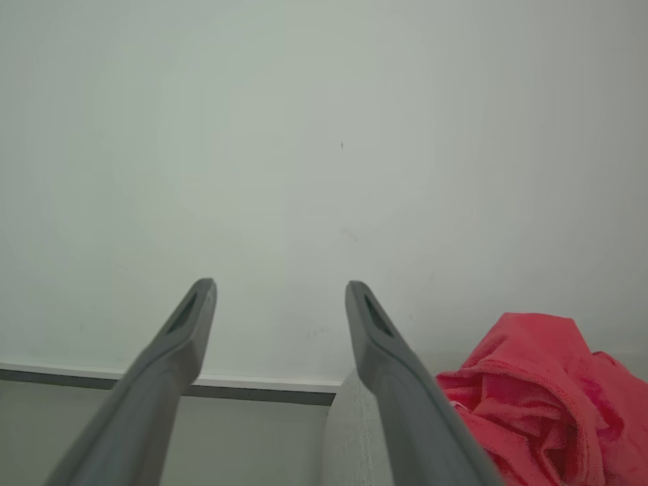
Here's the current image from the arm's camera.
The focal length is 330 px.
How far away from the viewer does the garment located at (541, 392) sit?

About 9.6 inches.

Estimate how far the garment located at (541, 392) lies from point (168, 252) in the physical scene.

About 25.0 inches.

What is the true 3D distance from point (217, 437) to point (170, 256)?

About 16.4 inches.

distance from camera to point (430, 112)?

About 22.1 inches.

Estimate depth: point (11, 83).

About 21.4 inches.

